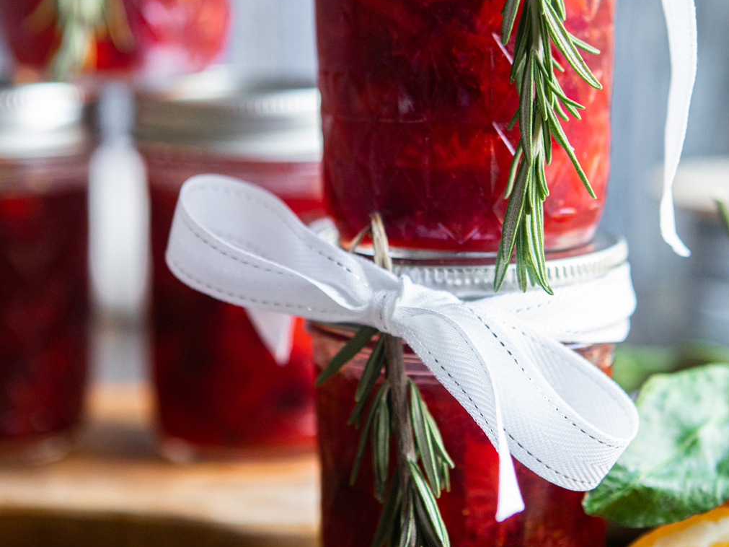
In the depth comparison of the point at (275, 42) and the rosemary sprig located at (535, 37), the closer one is the rosemary sprig located at (535, 37).
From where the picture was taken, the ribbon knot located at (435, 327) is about 40.7 cm away.
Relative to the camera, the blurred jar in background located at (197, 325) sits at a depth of 55.3 cm.
